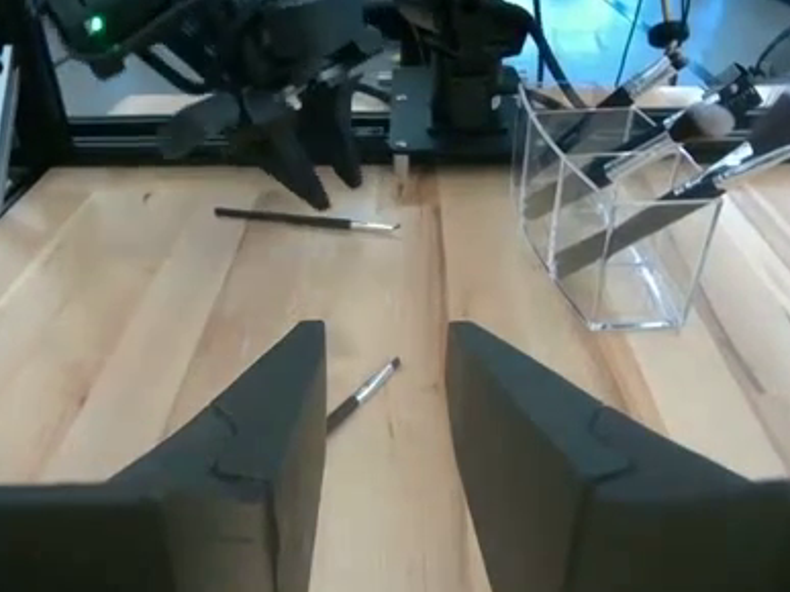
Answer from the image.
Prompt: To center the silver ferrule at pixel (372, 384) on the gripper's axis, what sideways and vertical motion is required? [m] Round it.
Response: 0.01 to the right and 0.13 down

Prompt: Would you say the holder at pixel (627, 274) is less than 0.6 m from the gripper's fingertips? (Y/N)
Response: Y

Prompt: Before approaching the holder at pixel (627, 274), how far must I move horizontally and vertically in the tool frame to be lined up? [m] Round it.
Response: 0.17 to the right and 0.10 down

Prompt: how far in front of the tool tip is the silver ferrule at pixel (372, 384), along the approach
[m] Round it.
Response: 0.19

